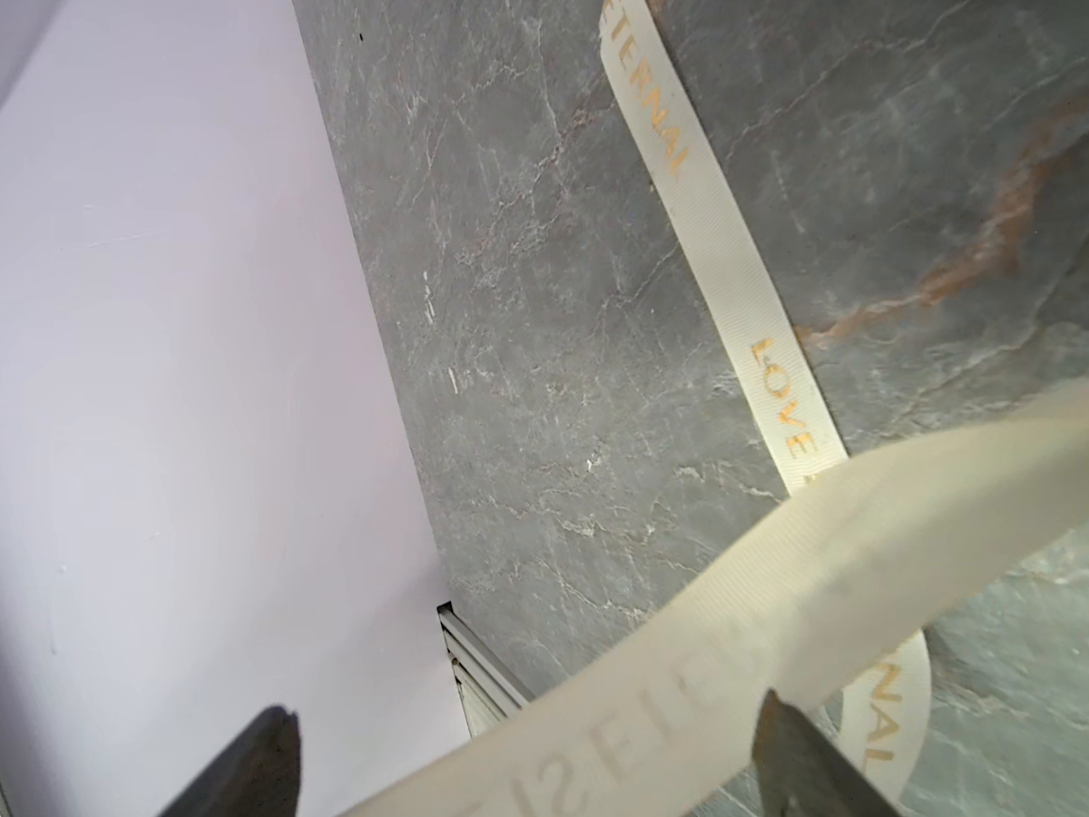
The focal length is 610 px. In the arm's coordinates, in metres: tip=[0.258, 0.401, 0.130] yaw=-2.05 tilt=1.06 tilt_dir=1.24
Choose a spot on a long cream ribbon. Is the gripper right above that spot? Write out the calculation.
Long cream ribbon: pixel (885, 705)
Going straight down, the gripper lands at: (952, 475)
Offset right in the image ~ 0.011 m, ignoring height (the point only appears left of the landing spot because of the viewpoint)
Offset up in the image ~ -0.072 m
Image right, in the arm's axes = (cos(yaw), sin(yaw)) = (cos(-2.05), sin(-2.05)) = (-0.461, -0.887)
Image up, in the arm's axes = (-sin(yaw), cos(yaw)) = (0.887, -0.461)
Move = offset right * image right + offset up * image up = 0.011 * (-0.461, -0.887) + (-0.072) * (0.887, -0.461) = (-0.069, 0.023) m
New position = tip + move = (0.258, 0.401) + (-0.069, 0.023) = (0.189, 0.424) m
Distance to move = sqrt((-0.069)**2 + 0.023**2) = 0.073 m
Lined up (within 0.02 m)? 0.073 >= 0.02, so no
